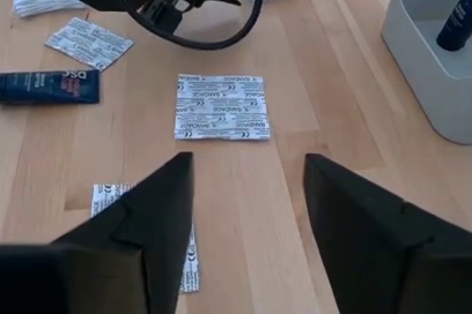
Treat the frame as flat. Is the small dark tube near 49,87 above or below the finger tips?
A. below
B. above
B. above
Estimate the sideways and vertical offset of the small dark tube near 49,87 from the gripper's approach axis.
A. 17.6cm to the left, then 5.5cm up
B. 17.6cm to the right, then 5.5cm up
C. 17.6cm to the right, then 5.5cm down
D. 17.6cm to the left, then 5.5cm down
D. 17.6cm to the left, then 5.5cm down
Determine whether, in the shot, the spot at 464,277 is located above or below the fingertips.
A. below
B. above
A. below
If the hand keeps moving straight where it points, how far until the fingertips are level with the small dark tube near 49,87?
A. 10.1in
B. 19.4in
A. 10.1in
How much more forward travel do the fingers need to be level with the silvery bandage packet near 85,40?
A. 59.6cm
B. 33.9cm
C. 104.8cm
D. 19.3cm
B. 33.9cm
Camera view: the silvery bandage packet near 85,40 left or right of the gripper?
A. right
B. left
B. left
